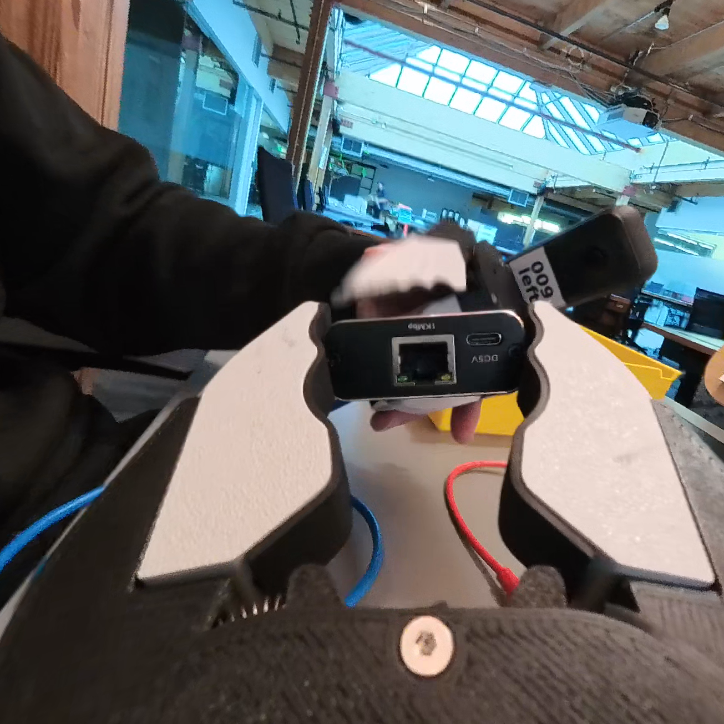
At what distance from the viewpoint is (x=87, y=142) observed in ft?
1.14

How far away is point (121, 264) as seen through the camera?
0.36 meters

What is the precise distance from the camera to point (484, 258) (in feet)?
0.83

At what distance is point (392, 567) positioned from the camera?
25.6cm

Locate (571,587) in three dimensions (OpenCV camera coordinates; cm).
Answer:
(3.3, 3.4, 6.6)

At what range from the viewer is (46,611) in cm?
6.5

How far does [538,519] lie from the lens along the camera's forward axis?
0.07 meters

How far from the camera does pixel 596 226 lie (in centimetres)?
22.4

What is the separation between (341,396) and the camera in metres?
0.12

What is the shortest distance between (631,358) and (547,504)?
550 millimetres

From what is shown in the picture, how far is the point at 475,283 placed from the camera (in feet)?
0.80

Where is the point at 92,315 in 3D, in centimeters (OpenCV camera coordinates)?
(-20.0, -3.9, 37.9)

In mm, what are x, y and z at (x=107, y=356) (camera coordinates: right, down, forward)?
(-249, -9, 501)

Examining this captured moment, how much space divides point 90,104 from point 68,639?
97.1 centimetres
